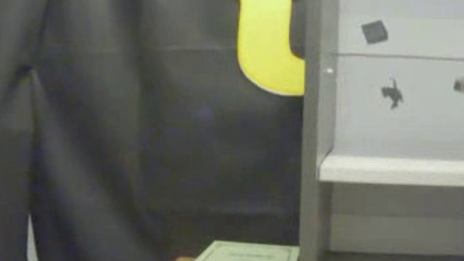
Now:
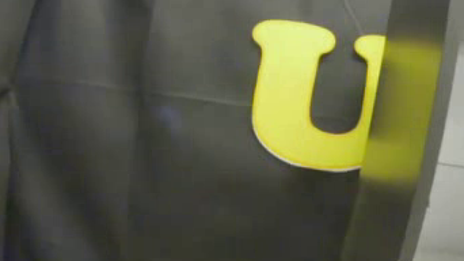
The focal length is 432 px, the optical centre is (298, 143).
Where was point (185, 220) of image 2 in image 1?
[189, 161]
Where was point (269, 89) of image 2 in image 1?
[250, 30]
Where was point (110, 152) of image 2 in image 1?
[119, 108]
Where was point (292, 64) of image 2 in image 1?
[268, 6]
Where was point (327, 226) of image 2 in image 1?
hidden
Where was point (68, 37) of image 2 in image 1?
[77, 17]
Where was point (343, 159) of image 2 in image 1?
hidden
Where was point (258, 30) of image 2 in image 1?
out of view
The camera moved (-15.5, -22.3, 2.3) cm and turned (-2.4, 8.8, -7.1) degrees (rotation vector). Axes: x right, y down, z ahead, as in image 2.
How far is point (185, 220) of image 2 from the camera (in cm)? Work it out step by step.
Match in image 1: (189, 161)
Lens distortion: too large to triangulate
Depth by eye ≈ 90.2 cm
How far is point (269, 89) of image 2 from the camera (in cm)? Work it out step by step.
Match in image 1: (250, 30)
Lens distortion: too large to triangulate
Depth by eye ≈ 89.8 cm
